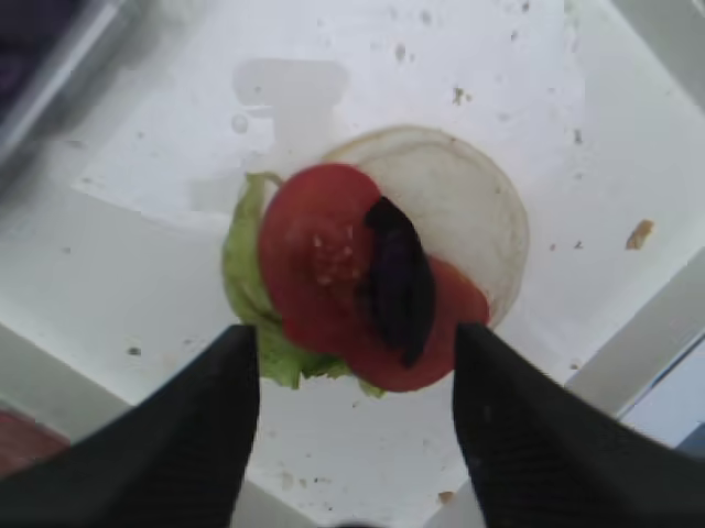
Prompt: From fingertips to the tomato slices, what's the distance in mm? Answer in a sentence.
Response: The separation between the fingertips and the tomato slices measures 61 mm.

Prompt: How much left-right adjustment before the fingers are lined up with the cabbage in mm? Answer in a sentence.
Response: For the fingers to line up with the cabbage, the hand should shift 13 mm right.

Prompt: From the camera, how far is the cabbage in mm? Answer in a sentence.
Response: The z-distance from the camera to the cabbage is 170 mm.

